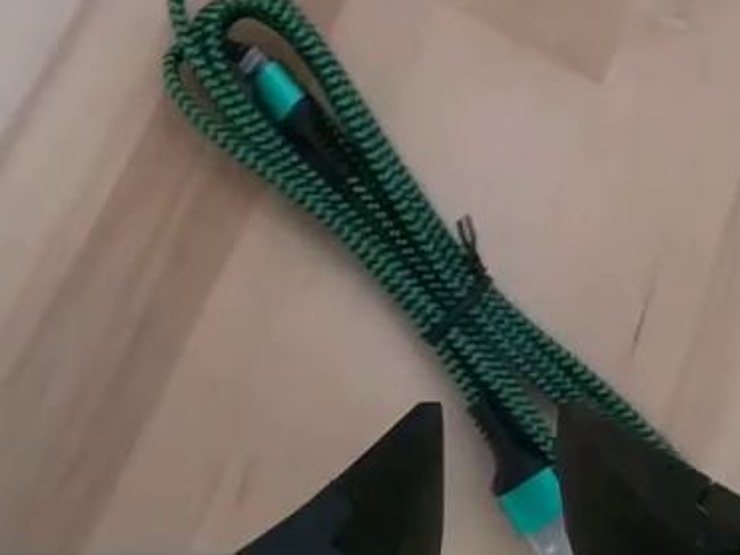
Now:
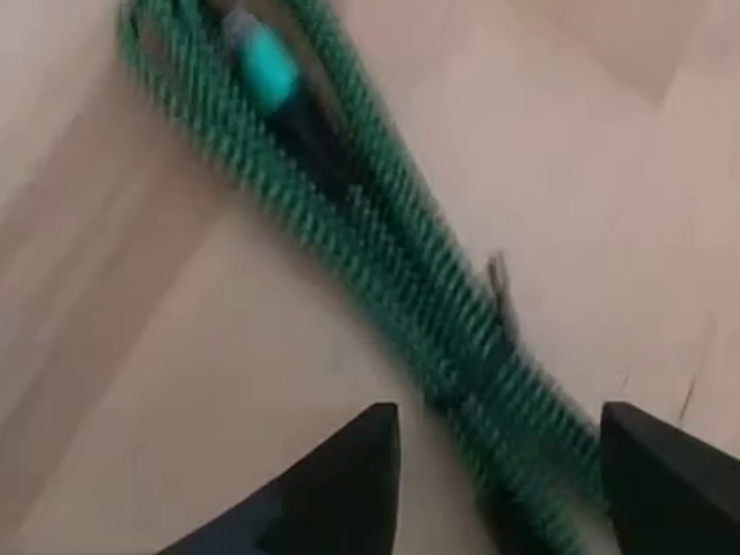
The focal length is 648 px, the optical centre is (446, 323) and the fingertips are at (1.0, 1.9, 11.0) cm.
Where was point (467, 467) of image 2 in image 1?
[456, 381]
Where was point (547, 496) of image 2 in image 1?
[522, 399]
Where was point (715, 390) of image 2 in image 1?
[664, 314]
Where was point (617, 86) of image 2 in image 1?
[561, 70]
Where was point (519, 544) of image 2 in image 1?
[503, 436]
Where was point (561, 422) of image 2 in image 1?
[527, 345]
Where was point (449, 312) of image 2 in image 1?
[433, 267]
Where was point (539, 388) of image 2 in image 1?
[508, 320]
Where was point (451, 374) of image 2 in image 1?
[437, 314]
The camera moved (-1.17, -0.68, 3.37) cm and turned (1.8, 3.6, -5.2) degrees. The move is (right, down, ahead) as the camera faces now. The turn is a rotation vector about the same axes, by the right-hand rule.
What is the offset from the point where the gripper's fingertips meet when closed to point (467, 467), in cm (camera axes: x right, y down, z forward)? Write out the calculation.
Same point in image 1: (456, 381)
Lens distortion: small
Corrected for the turn = (456, 381) rotated by (-1.8, -3.6, 5.2) degrees = (409, 400)
Disparity in y = 400 - 467 = -67 px
Pixels from centre = 400 - 323 = 77 px
Depth = (focal length * move down - pixels from centre * move ahead) / disparity = (648 * (-0.68) - 77 * 3.37) / (-67) = (-440.64 - 259.49) / (-67) = -700.13 / (-67) = 10.4 cm
Right of the camera = (x - centre x) * depth / focal length = (467 - 446) * 10.4 / 648 = 0.3 cm
Down from the camera = (y - centre y) * depth / focal length = (467 - 323) * 10.4 / 648 = 2.3 cm
Offset = (right, down, depth) - fingertips = (0.3, 2.3, 10.4) - (1.0, 1.9, 11.0) = (-0.7, 0.4, -0.6) cm
Would the fingertips close on that exact spot? yes
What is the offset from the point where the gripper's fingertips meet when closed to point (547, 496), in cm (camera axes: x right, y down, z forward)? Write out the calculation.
Same point in image 1: (522, 399)
Lens distortion: small
Corrected for the turn = (522, 399) rotated by (-1.8, -3.6, 5.2) degrees = (473, 424)
Disparity in x = 473 - 547 = -74 px
Pixels from centre = 473 - 446 = 27 px
Depth = (focal length * move right - pixels from centre * move ahead) / disparity = (648 * (-1.17) - 27 * 3.37) / (-74) = (-758.16 - 90.99) / (-74) = -849.15 / (-74) = 11.5 cm
Right of the camera = (x - centre x) * depth / focal length = (547 - 446) * 11.5 / 648 = 1.8 cm
Down from the camera = (y - centre y) * depth / focal length = (496 - 323) * 11.5 / 648 = 3.1 cm
Offset = (right, down, depth) - fingertips = (1.8, 3.1, 11.5) - (1.0, 1.9, 11.0) = (0.8, 1.2, 0.5) cm
Would the fingertips close on that exact spot? maybe
